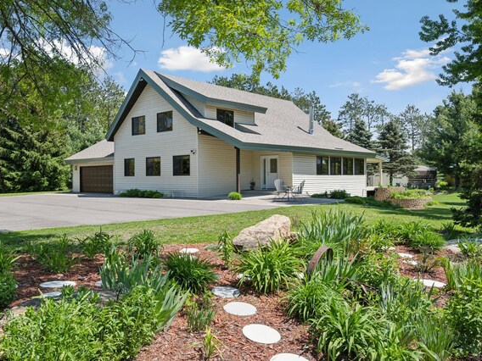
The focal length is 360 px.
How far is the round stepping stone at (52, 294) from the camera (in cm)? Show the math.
Opposite edges: (43, 296), (61, 293)
Real size ≈ 18.3 cm
Size in the image = √((61 - 43)² + (296 - 293)²) = 18 px
Distance from the camera = focal length × real size / size in the image = 360 × 18.3 / 18 = 366.0 cm
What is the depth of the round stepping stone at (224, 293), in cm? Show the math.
Opposite edges: (211, 291), (240, 292)
Real size ≈ 30.7 cm
Size in the image = √((240 - 211)² + (292 - 291)²) = 29 px
Distance from the camera = focal length × real size / size in the image = 360 × 30.7 / 29 = 381.1 cm
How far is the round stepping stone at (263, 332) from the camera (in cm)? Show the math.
Opposite edges: (241, 330), (281, 337)
Real size ≈ 33.8 cm
Size in the image = √((281 - 241)² + (337 - 330)²) = 41 px
Distance from the camera = focal length × real size / size in the image = 360 × 33.8 / 41 = 296.8 cm
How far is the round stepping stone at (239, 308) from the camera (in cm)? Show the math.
Opposite edges: (223, 306), (256, 311)
Real size ≈ 32.9 cm
Size in the image = √((256 - 223)² + (311 - 306)²) = 33 px
Distance from the camera = focal length × real size / size in the image = 360 × 32.9 / 33 = 358.9 cm
